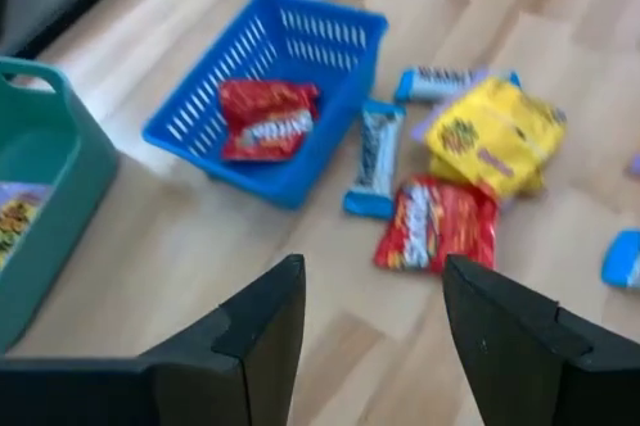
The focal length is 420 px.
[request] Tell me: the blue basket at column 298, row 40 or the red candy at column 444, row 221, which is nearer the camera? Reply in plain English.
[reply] Looks like the red candy.
